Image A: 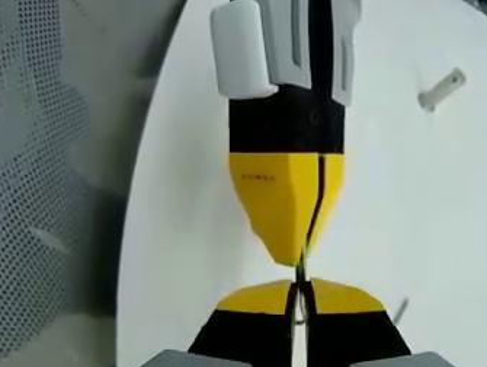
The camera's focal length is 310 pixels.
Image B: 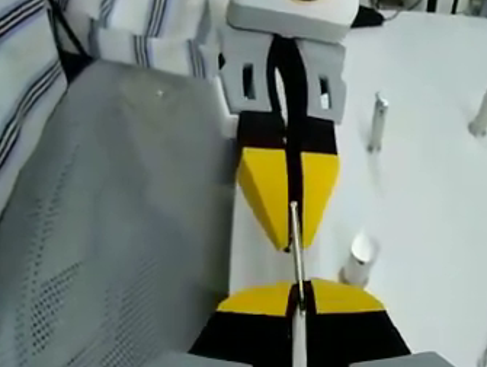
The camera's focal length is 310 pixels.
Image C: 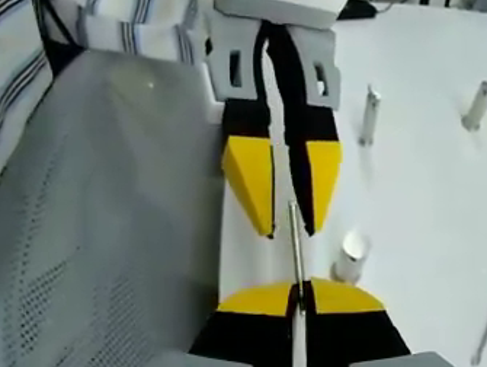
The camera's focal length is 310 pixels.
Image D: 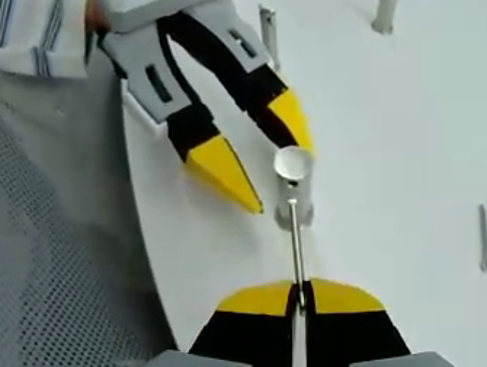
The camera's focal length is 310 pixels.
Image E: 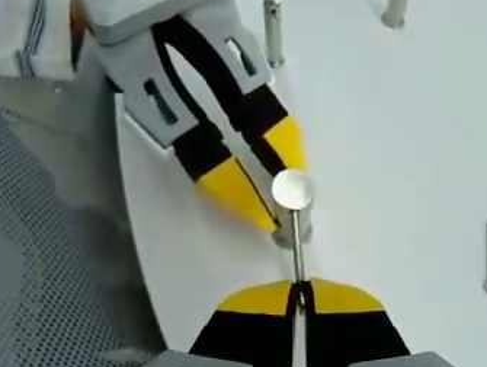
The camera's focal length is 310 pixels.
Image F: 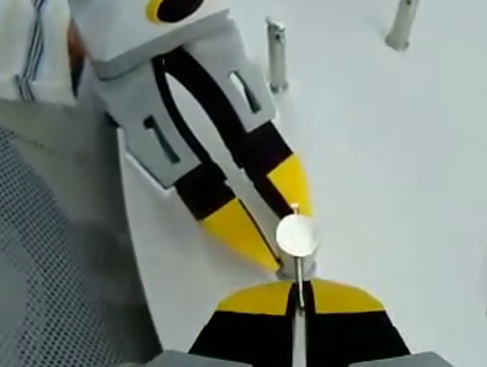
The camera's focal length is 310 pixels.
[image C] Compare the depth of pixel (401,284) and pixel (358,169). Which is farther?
My answer is pixel (358,169).
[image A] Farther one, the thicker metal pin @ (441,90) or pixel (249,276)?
The more distant is the thicker metal pin @ (441,90).
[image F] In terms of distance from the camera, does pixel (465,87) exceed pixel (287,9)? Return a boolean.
false
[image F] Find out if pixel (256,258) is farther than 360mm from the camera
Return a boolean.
false
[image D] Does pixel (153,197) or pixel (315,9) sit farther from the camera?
It's pixel (315,9).
